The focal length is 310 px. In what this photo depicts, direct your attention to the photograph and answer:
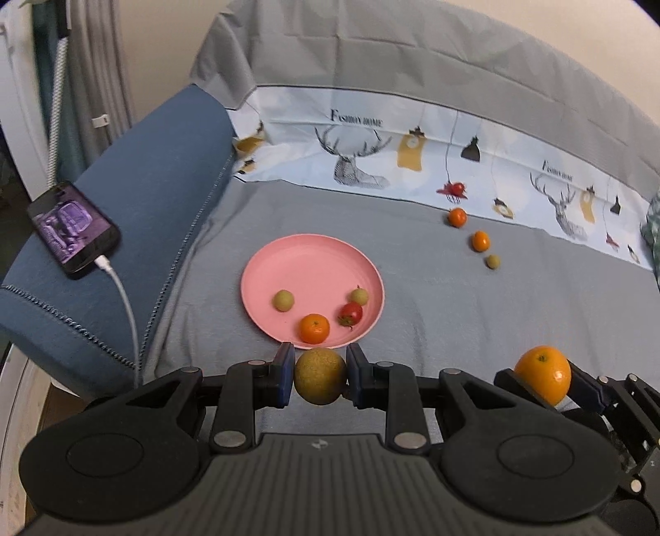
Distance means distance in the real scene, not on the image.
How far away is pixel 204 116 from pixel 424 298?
1.723ft

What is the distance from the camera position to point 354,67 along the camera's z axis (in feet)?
1.88

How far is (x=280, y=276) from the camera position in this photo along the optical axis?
17.80 inches

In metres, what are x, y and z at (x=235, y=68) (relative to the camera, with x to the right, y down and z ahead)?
(-0.194, -0.458, 0.548)

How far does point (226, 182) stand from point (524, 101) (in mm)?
770

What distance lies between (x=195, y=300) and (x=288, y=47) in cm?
56.9

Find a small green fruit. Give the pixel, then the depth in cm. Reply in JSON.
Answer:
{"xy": [492, 261], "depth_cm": 51.5}

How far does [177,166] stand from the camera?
1.354ft

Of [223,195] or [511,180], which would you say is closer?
[223,195]

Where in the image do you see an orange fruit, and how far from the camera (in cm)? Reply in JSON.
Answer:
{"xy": [457, 217], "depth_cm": 56.6}

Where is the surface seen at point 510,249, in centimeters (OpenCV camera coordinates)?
(39.5, -5.5, 56.2)

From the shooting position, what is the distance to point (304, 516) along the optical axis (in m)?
0.04

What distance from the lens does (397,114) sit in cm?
62.8

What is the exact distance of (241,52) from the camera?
1.741 feet

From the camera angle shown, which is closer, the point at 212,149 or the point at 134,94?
the point at 212,149

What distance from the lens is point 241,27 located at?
508 millimetres

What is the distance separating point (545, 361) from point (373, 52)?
26.84 inches

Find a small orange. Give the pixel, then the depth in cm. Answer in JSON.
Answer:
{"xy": [314, 329], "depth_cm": 37.6}

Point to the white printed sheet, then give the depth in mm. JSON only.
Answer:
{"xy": [371, 140], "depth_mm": 672}

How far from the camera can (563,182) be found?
681 millimetres

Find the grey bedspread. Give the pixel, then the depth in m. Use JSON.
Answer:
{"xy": [453, 313], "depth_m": 0.447}

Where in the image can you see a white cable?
(128,309)

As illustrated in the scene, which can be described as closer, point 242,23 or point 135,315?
point 135,315
